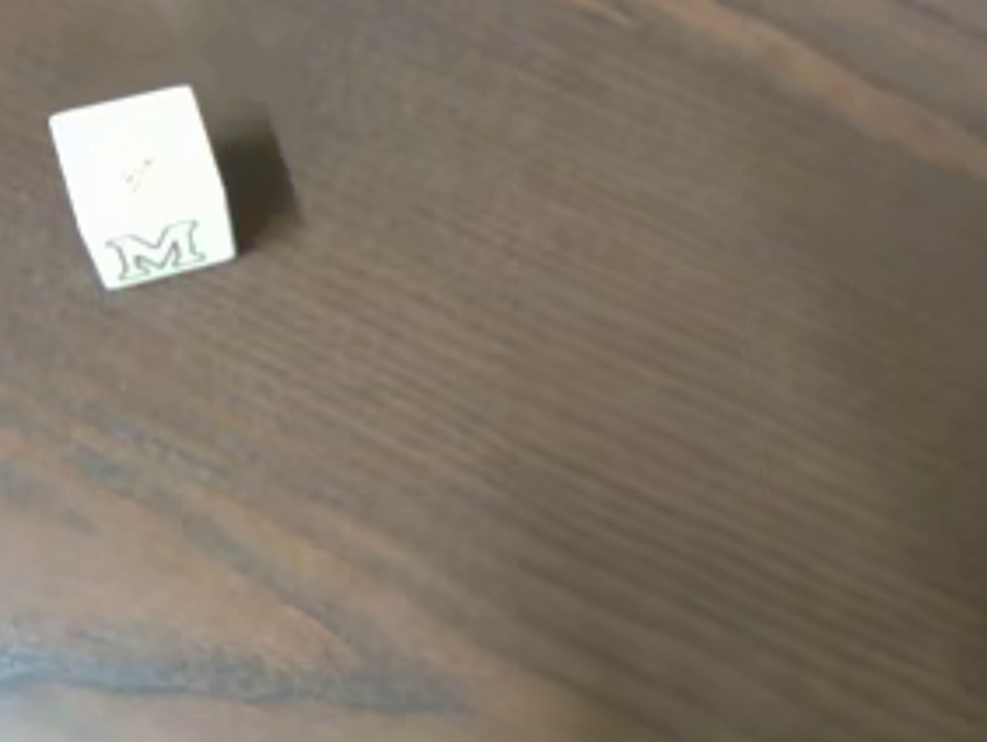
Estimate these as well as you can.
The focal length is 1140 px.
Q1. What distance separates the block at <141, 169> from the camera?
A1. 238 millimeters

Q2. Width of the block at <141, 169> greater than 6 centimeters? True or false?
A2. False

